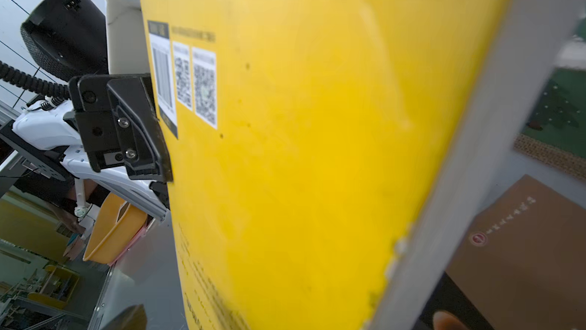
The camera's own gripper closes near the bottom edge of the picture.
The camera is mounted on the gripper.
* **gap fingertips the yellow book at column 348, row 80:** 0.09 m
